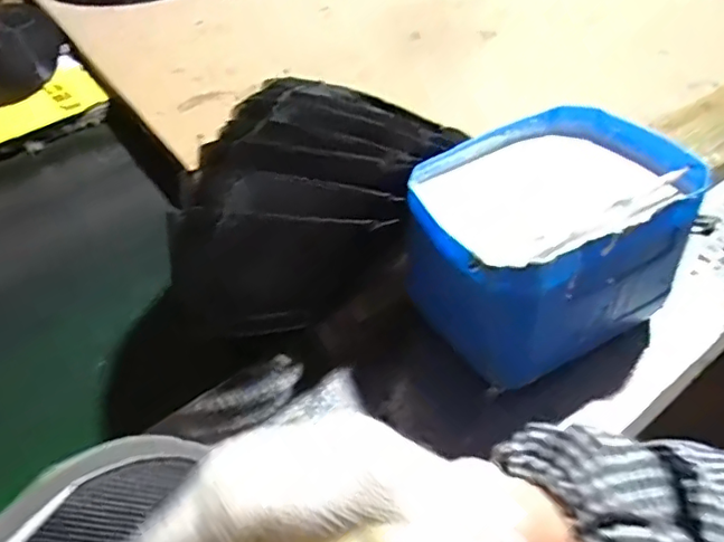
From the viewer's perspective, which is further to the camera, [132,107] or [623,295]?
[132,107]

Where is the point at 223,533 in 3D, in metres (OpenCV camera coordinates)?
(-0.040, 0.075, 0.179)

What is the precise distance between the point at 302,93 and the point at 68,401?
314 millimetres

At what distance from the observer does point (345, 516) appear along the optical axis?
18.4 centimetres

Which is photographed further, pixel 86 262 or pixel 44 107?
pixel 44 107

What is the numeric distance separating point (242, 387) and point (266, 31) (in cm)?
56.1

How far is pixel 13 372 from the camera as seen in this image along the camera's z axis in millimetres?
517

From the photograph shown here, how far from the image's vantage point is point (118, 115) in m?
0.765

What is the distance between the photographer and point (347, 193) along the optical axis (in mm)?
434

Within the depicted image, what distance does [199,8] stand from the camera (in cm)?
94.9

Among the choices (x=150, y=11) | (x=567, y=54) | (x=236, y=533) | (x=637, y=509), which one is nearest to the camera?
(x=236, y=533)

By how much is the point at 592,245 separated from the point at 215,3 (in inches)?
30.60

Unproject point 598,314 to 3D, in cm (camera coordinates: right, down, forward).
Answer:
(16.2, 3.0, 43.9)

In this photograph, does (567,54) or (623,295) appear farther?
(567,54)

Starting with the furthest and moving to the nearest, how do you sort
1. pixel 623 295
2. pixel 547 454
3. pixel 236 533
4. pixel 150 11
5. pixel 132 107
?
pixel 150 11 → pixel 132 107 → pixel 623 295 → pixel 547 454 → pixel 236 533

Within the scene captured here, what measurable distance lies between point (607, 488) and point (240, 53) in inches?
27.83

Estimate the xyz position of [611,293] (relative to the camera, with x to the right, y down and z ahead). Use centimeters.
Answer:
(16.5, 1.5, 42.4)

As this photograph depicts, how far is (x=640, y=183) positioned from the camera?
491 mm

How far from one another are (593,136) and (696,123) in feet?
0.970

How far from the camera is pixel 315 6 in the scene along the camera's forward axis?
921mm

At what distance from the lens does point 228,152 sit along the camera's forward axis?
0.443 meters

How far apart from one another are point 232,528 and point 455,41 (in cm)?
76.2

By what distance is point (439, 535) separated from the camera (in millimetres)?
207
